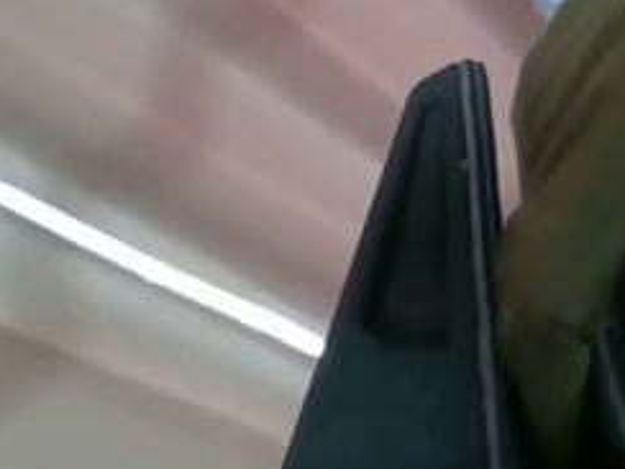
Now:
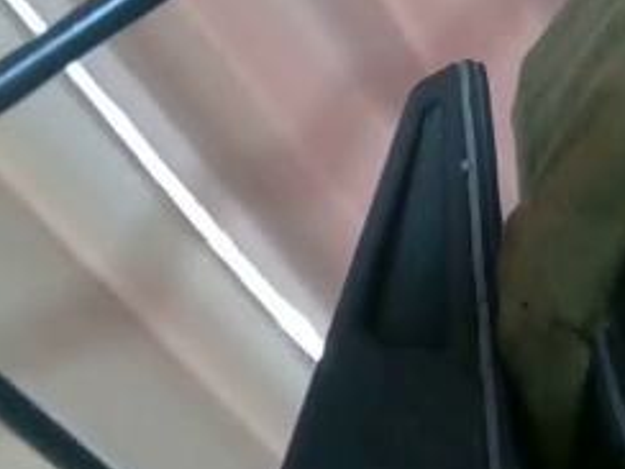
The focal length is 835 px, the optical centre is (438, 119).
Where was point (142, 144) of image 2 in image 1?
out of view
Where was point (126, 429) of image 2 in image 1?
[86, 465]
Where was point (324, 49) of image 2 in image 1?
[137, 9]
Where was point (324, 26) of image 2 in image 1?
out of view
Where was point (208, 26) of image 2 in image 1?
out of view
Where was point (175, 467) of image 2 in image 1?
out of view
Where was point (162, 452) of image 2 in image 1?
out of view
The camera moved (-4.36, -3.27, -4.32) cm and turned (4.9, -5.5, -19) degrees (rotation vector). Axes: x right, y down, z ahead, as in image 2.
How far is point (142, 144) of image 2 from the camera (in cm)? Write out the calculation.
Same point in image 1: out of view, so can't triangulate
Estimated depth ≈ 71.2 cm
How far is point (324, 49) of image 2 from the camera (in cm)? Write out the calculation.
Same point in image 1: (137, 9)
Lens distortion: small
With the camera's turn undone = (137, 9) rotated by (-4.9, 5.5, 19) degrees = (265, 6)
Shift in x = 265 − 324 = -59 px
Pixels from centre = 265 − 438 = -173 px
Depth = (focal length × move right − pixels from centre × move ahead) / shift = (835 × (-4.36) − (-173) × (-4.32)) / (-59) = (-3640.6 − 747.36) / (-59) = -4387.96 / (-59) = 74.4 cm
